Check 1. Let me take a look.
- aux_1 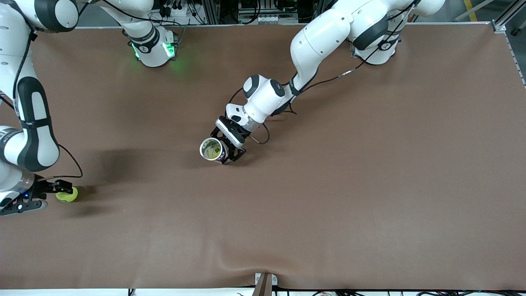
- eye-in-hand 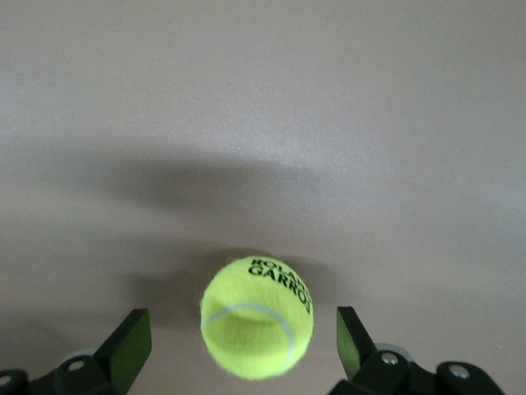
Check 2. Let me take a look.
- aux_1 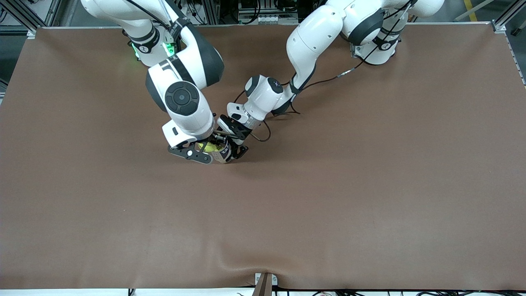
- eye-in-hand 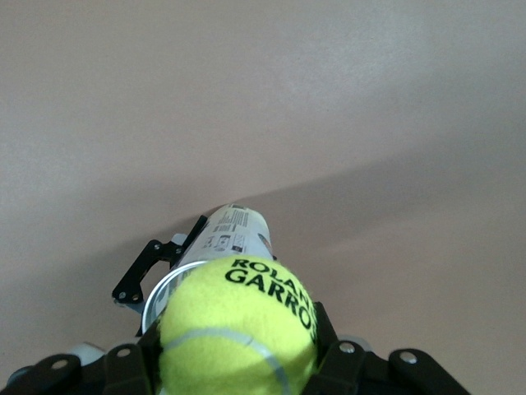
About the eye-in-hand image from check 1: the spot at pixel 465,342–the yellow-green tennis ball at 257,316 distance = 17.3 centimeters
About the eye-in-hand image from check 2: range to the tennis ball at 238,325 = 11.0 centimeters
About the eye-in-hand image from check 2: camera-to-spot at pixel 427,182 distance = 38.1 centimeters
